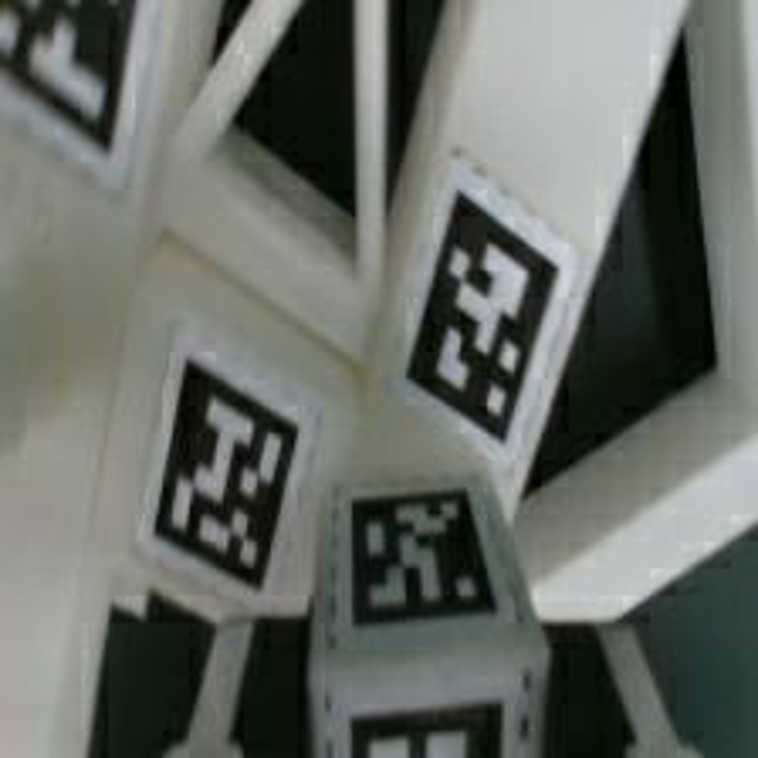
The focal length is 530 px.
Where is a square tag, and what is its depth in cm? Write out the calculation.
Pixel: (231, 458)
Opposite edges: (157, 452), (299, 483)
Size in the image = √((299 - 157)² + (483 - 452)²) = 145 px
Actual size ≈ 2.5 cm
Depth = focal length · actual size / size in the image = 530 · 2.5 / 145 = 9.1 cm
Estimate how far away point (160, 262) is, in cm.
8.9
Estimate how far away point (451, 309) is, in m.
0.092
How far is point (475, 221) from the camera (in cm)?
8.9
